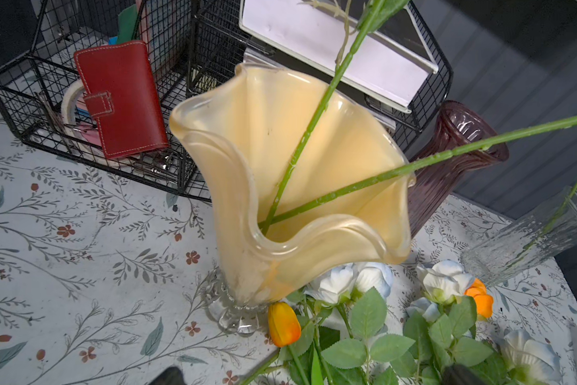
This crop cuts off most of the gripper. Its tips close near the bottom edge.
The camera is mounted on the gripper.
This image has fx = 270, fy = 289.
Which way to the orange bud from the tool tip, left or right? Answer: left
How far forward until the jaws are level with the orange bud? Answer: 15.1 centimetres
